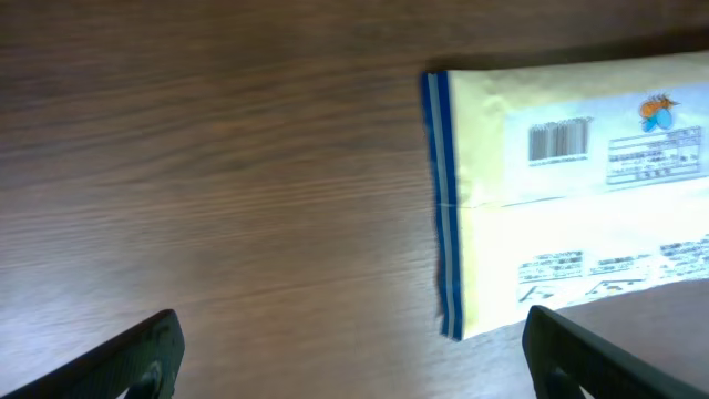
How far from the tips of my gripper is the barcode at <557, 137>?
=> approx 120 mm
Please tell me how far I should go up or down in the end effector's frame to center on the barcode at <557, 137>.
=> up: 29 mm
